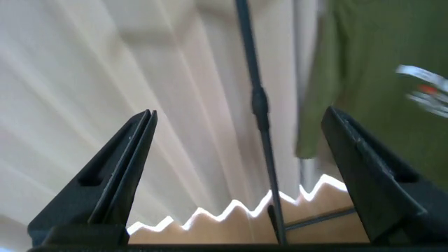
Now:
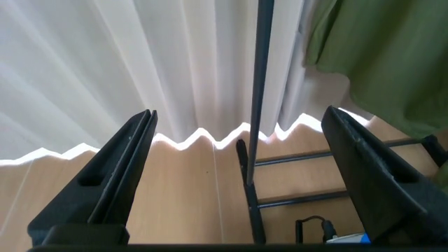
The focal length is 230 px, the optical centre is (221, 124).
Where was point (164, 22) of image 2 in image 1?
[198, 137]
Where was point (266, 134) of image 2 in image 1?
[292, 196]
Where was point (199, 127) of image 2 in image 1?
[233, 199]
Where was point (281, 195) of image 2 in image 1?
out of view
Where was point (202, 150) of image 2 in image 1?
[239, 220]
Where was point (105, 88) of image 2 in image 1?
[158, 184]
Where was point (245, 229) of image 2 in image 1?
out of view
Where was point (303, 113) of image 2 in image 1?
[324, 174]
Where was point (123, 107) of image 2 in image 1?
[171, 194]
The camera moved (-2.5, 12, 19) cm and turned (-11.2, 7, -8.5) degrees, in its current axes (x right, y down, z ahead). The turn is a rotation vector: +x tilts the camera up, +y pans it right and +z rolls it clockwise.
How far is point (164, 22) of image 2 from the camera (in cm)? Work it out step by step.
In image 1: (198, 137)
Lens distortion: small
Without the rotation = (198, 137) rotated by (11.2, -7, 8.5) degrees = (170, 86)
Shift in y = 86 - 22 = 64 px
Pixels from centre = 86 - 124 = -38 px
Depth = (focal length · move down - pixels from centre · move ahead) / shift = (230 · 12 - (-38) · 19) / 64 = (2760 - (-722)) / 64 = 3482 / 64 = 54.4 cm
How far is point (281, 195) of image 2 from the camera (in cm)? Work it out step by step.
In image 1: out of view, so can't triangulate
Depth by eye ≈ 82.1 cm
